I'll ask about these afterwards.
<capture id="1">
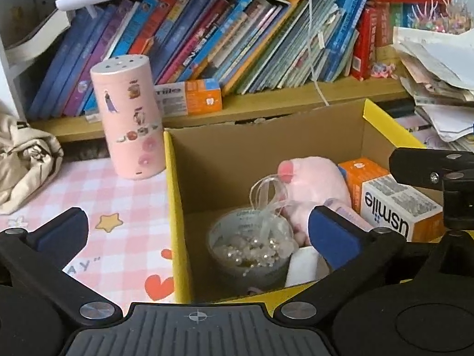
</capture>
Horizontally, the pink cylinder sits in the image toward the left.
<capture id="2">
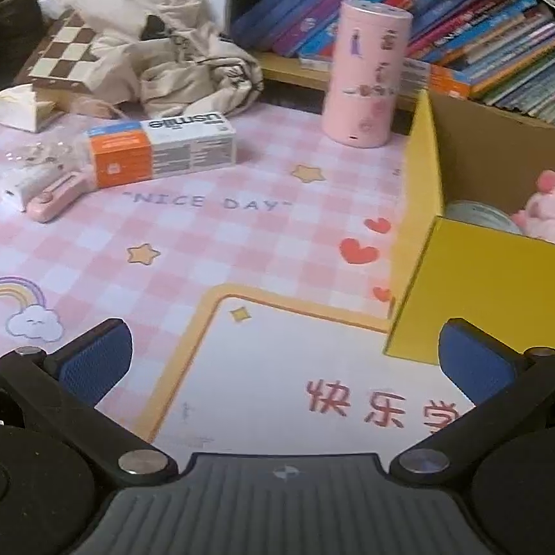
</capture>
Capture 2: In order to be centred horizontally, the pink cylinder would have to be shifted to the left.
